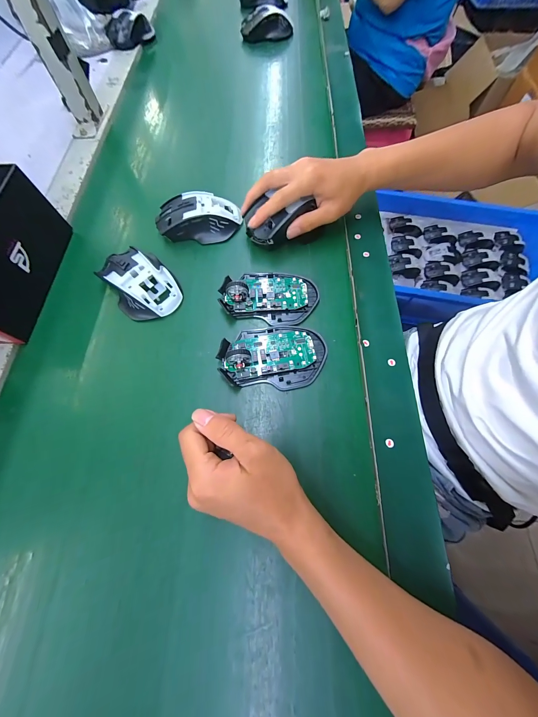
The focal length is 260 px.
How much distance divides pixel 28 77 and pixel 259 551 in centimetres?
95.0

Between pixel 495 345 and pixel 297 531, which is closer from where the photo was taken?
pixel 297 531

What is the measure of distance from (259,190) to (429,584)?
1.428 feet

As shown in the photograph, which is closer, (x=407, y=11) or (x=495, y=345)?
(x=495, y=345)

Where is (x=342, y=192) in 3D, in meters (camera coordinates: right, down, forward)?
(0.088, -0.198, 0.314)

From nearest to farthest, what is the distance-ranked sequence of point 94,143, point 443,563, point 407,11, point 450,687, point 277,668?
point 450,687 → point 277,668 → point 443,563 → point 94,143 → point 407,11

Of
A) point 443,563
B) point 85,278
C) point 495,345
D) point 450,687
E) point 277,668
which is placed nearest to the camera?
point 450,687

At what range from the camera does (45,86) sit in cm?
52.4

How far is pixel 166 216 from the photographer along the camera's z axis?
353 millimetres

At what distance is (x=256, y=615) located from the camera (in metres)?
0.213

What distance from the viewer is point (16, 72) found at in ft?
1.798

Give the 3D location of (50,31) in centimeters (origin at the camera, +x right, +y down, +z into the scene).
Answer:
(-30.9, -46.4, 37.3)

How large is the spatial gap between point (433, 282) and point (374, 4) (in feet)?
2.468

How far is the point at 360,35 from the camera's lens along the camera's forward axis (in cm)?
77.9

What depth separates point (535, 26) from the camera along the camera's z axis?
4.473 feet

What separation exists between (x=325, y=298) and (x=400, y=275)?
64.0 centimetres

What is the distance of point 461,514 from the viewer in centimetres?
37.5

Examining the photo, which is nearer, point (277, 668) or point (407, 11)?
point (277, 668)

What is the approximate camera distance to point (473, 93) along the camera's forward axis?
1.523 meters

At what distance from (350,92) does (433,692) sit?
30.56 inches

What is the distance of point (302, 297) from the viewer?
12.55 inches

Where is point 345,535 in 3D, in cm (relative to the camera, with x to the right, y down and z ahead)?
(6.2, 14.4, 21.4)

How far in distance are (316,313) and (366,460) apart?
169 mm
